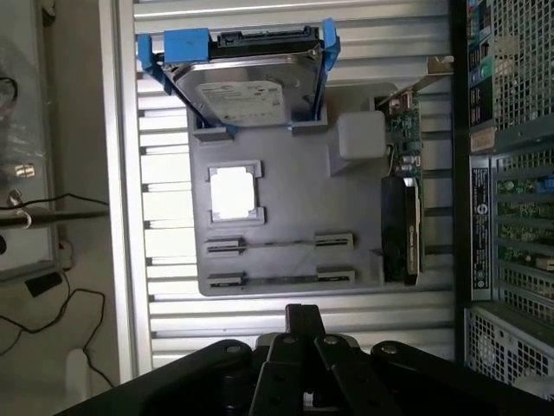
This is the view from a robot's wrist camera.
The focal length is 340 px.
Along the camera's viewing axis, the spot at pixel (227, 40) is 203 mm out.
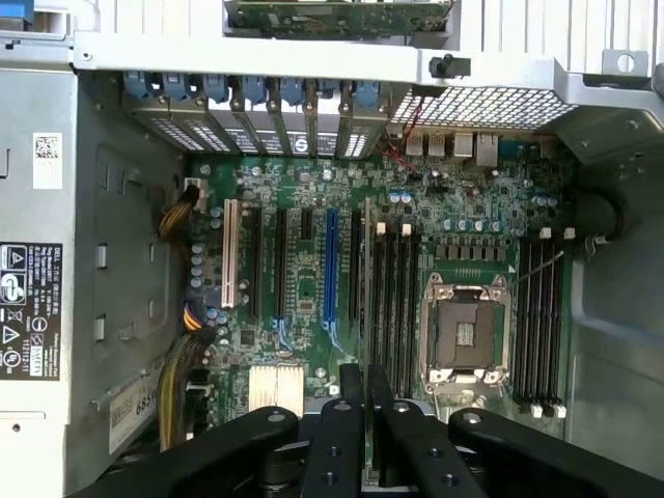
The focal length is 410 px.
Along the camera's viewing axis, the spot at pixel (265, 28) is 314 mm out.
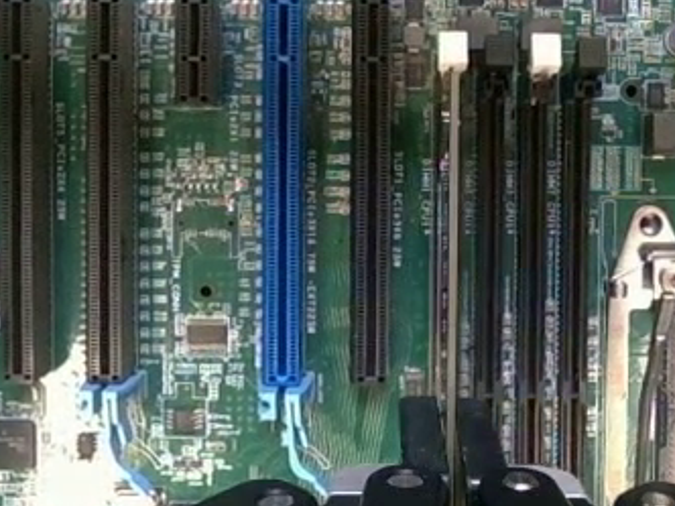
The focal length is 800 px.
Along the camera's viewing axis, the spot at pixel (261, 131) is 192 mm out.
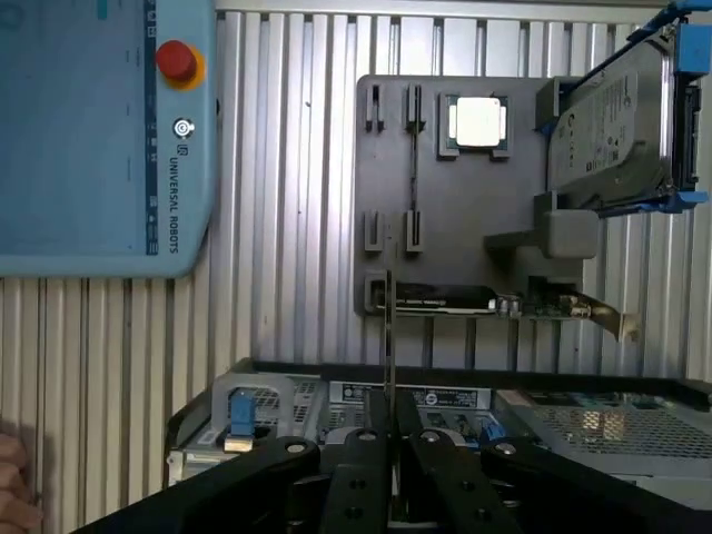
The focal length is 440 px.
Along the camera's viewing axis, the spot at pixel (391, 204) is 392 mm out.
